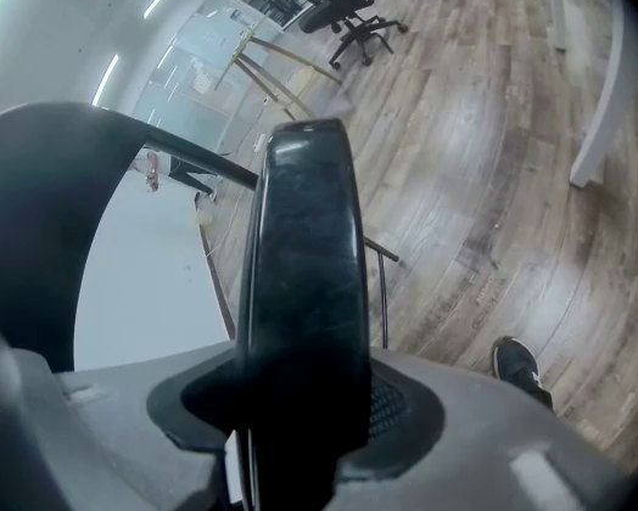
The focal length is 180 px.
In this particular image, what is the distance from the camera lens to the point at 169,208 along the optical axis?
2.61 metres

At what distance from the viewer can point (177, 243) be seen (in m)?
1.89

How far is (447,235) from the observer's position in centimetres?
54.8

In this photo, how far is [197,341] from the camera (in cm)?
103.3

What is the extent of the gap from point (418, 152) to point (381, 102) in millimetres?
420

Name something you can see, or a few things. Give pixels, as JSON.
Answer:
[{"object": "shoe", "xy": [520, 371]}]

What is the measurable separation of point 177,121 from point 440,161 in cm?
505.3

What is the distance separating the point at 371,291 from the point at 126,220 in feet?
9.35

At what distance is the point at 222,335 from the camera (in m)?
1.20

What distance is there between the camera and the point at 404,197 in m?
0.67

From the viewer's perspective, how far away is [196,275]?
1630mm

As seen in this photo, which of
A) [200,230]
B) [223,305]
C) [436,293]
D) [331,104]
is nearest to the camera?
[436,293]

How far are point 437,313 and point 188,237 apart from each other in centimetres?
277.6

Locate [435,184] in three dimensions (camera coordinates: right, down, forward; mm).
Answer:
(426, -252, 591)

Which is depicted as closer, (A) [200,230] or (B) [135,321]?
(B) [135,321]

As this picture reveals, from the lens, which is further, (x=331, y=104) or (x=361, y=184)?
(x=331, y=104)

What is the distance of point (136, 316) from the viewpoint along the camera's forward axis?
2.808ft

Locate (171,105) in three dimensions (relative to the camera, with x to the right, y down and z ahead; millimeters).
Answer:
(-3190, -3394, 2541)
